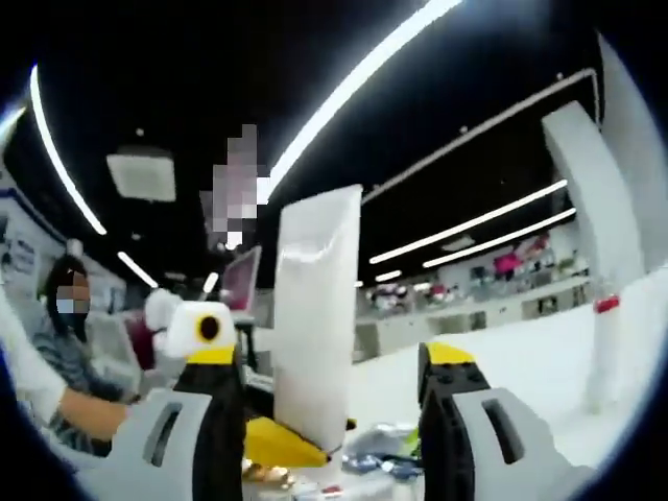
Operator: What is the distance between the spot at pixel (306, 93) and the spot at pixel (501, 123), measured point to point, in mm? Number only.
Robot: 2342
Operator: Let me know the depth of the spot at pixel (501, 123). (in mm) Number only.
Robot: 1796
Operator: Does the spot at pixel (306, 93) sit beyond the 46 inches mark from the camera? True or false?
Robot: true
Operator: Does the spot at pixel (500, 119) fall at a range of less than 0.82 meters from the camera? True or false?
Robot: false
